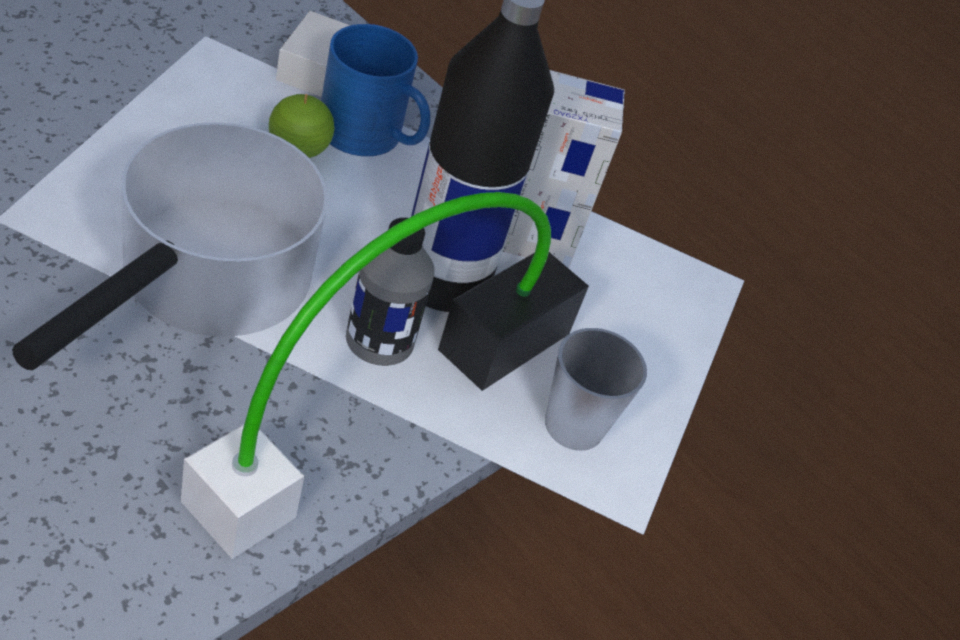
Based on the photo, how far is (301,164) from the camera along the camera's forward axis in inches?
43.82

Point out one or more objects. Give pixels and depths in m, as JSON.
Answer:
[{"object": "mug", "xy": [370, 98], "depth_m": 1.215}, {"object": "bottle", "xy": [483, 145], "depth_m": 1.008}]

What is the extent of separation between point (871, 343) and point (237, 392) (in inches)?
67.65

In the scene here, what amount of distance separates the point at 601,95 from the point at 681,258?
0.720 feet

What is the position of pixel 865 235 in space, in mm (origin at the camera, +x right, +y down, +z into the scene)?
(821, -180, 2687)

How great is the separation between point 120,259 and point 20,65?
0.281m

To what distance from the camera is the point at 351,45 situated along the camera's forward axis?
1.262 metres

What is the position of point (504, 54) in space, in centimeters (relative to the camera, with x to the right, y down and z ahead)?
(1.9, -20.4, 96.9)

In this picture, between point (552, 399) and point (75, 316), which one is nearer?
point (75, 316)

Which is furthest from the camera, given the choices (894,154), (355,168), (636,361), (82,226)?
(894,154)

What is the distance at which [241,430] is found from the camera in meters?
0.940

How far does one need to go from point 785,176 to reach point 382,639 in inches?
57.94

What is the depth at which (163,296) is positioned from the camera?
1047mm

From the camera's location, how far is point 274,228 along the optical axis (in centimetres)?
116.8

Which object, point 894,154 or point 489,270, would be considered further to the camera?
point 894,154

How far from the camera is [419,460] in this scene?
1033mm

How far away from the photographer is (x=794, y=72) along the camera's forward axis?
3.054 m

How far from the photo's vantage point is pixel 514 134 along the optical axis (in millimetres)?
1002
